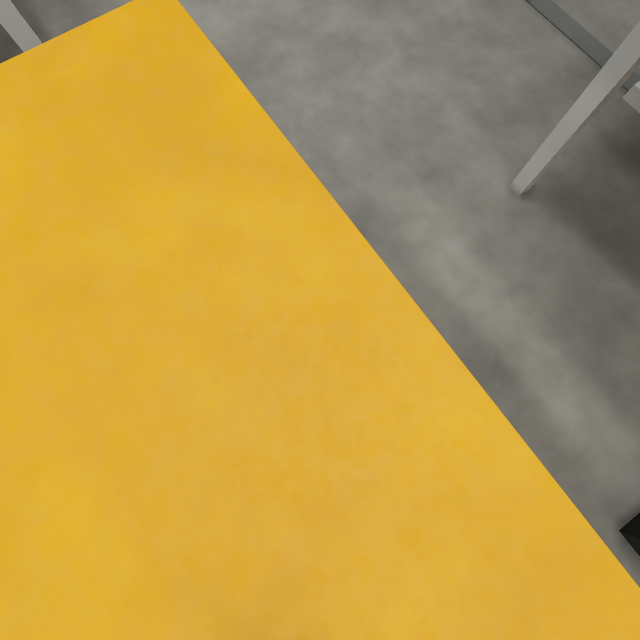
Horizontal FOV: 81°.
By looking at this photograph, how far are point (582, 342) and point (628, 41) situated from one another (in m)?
0.919

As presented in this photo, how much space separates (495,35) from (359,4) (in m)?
0.671

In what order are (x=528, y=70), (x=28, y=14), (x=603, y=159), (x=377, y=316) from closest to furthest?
1. (x=377, y=316)
2. (x=603, y=159)
3. (x=528, y=70)
4. (x=28, y=14)

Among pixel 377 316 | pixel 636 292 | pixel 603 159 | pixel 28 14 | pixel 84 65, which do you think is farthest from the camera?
pixel 28 14

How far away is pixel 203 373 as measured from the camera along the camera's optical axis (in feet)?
1.898

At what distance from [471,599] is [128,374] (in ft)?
1.914

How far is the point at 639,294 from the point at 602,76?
818mm

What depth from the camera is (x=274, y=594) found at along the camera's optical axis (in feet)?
1.641

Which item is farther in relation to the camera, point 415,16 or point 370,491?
point 415,16

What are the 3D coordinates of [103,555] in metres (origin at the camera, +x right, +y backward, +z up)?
(-0.300, -0.514, -0.326)

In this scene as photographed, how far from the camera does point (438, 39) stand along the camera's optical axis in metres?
1.760

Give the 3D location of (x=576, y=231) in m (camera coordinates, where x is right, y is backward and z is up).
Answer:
(1.029, -1.492, 0.355)

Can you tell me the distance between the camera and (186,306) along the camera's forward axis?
1.993 feet

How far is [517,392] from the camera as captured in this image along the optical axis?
132.9 centimetres

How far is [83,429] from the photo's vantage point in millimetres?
559

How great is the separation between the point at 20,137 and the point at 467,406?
3.040 ft

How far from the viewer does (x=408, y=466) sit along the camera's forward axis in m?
0.540

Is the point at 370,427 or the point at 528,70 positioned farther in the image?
the point at 528,70

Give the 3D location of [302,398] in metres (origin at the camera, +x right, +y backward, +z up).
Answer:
(-0.027, -0.567, -0.120)

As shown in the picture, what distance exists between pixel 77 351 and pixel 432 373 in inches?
22.04

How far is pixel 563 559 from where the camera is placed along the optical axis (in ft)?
1.664

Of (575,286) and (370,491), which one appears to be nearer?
(370,491)

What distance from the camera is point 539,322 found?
4.578ft
